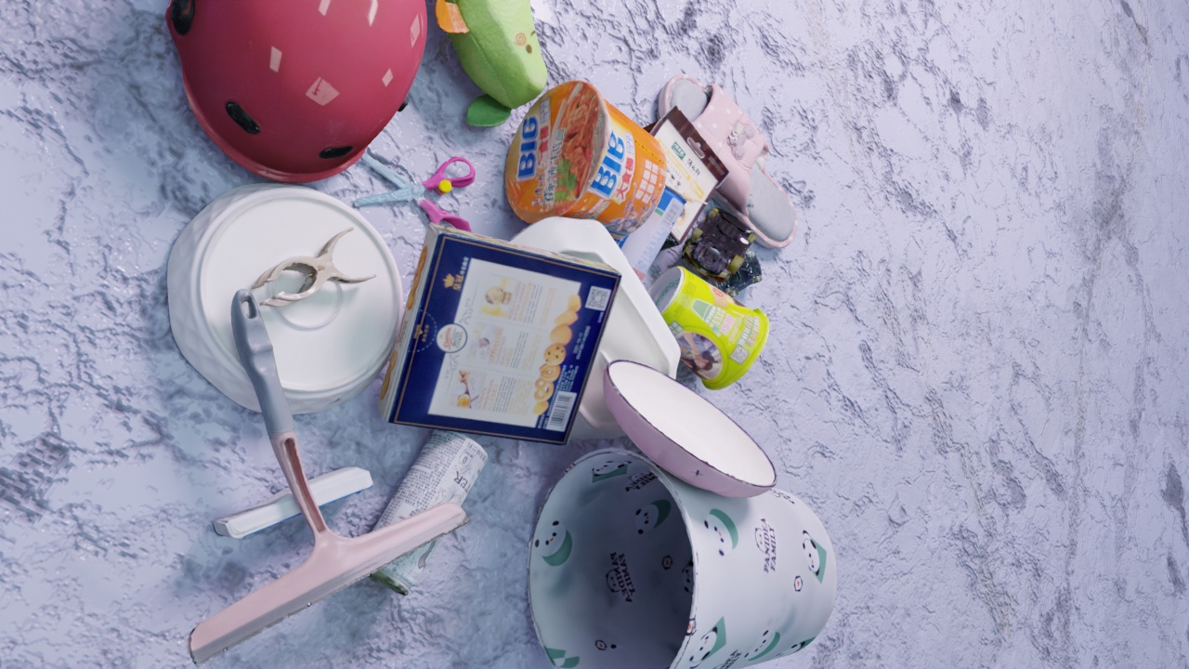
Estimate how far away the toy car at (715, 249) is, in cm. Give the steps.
Edge pixels: (690, 235), (759, 279)
True size: about 10.0 cm
Apparent size = sqrt((759 - 690)^2 + (279 - 235)^2) = 82 px
Focal length: about 850 px
Distance from the camera = focal length * true size / apparent size = 850 * 10.0 / 82 = 103.7 cm
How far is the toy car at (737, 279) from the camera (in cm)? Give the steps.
Edge pixels: (722, 290), (758, 258)
True size: about 6.1 cm
Apparent size = sqrt((758 - 722)^2 + (290 - 258)^2) = 48 px
Distance from the camera = focal length * true size / apparent size = 850 * 6.1 / 48 = 108.0 cm
